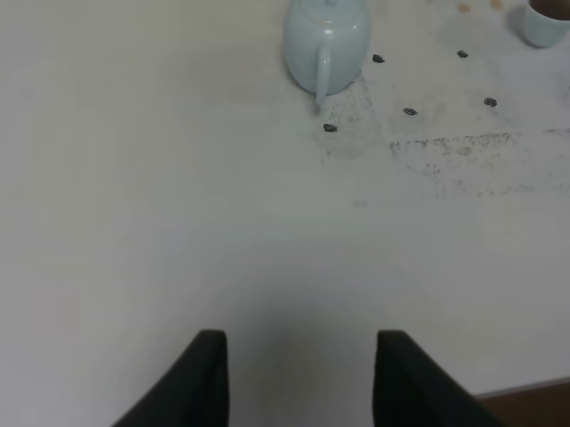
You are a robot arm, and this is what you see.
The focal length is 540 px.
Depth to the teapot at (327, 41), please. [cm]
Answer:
40.0
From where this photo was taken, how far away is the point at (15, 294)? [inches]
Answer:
14.0
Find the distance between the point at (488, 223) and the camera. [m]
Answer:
0.391
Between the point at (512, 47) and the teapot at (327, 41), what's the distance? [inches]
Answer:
7.8
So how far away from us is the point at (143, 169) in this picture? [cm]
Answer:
41.3
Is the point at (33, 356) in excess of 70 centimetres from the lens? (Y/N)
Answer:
N
